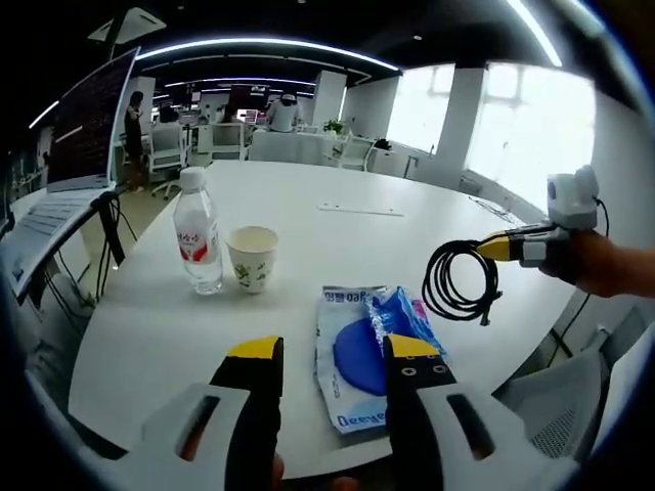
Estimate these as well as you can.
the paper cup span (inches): 4
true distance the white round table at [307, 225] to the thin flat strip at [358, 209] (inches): 9
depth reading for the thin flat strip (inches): 26
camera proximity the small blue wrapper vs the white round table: small blue wrapper
